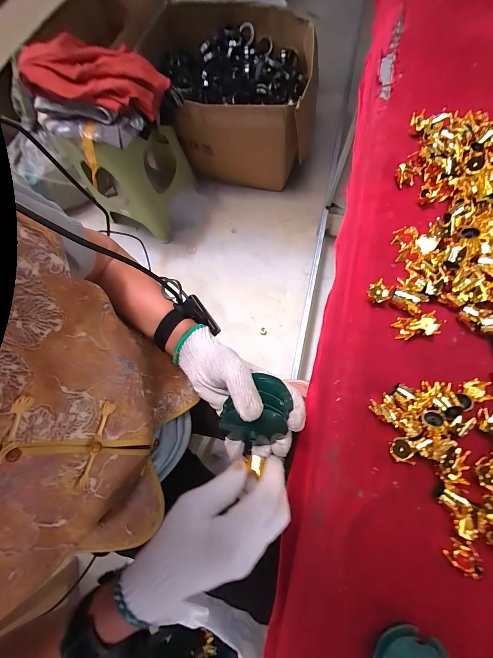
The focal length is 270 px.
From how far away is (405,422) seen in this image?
1.056 ft

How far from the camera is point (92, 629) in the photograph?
0.24m

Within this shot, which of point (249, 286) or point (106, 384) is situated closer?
point (106, 384)

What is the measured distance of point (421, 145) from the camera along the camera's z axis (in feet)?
1.41

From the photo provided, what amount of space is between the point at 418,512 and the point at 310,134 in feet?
3.82

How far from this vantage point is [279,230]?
1289 mm

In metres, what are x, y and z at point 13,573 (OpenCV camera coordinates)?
(-0.182, 0.190, 0.214)

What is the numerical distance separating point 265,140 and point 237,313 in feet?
2.25

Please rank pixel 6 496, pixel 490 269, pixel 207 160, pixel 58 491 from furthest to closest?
pixel 207 160 > pixel 490 269 > pixel 58 491 > pixel 6 496

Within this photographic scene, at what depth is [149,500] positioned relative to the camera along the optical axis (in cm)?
39.3

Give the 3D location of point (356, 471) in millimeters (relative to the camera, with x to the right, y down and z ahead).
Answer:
(130, 169, 325)

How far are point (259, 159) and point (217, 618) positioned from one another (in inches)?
54.12

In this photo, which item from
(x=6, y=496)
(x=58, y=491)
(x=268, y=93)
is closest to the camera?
(x=6, y=496)

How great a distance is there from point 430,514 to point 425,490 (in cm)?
2.5

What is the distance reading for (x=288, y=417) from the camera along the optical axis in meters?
0.32

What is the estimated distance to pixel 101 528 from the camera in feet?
1.27

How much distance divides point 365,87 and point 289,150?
0.58m

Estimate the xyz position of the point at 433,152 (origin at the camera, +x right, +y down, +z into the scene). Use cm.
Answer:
(28.1, -26.6, 41.3)

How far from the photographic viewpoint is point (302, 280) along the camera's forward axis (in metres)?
1.21

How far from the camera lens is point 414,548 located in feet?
1.00

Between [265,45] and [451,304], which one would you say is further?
[265,45]

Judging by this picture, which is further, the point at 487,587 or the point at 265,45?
the point at 265,45

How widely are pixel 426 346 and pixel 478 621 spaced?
29.2cm
